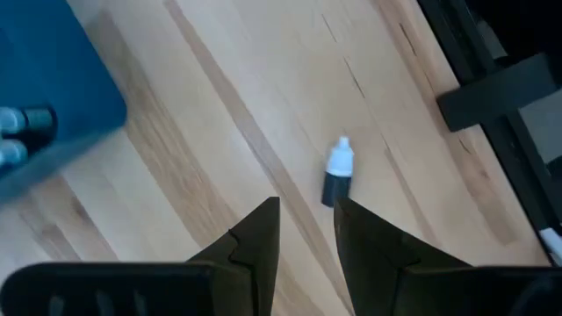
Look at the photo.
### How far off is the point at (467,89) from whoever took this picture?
17.2 cm

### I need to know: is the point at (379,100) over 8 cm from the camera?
Yes

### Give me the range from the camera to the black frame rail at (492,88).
16.9 cm

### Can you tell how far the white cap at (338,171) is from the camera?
19.0 cm

